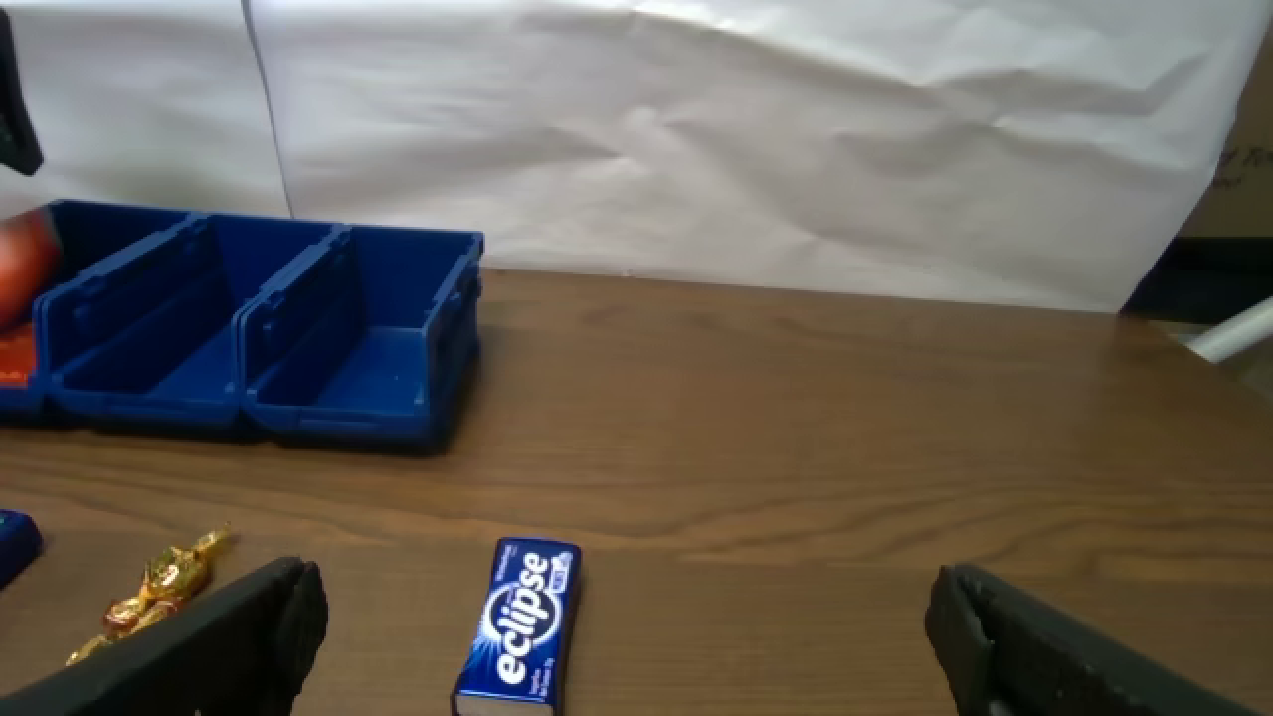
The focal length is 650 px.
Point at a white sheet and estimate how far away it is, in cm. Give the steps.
Position in the image: (904, 148)
Edge pixels: (283, 155), (1216, 155)
Size in the image = 1216 - 283 = 933 px
Physical size: about 80.6 cm
Distance = focal length * physical size / size in the image = 650 * 80.6 / 933 = 56.2 cm
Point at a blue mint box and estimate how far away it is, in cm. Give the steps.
Position in the image: (510, 685)
Edge pixels: (480, 624), (569, 637)
Size in the image = sqrt((569 - 480)^2 + (637 - 624)^2) = 90 px
Physical size: about 3.5 cm
Distance = focal length * physical size / size in the image = 650 * 3.5 / 90 = 25.3 cm
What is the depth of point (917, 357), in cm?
52.5
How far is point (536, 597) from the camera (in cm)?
26.6
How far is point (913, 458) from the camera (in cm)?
40.7
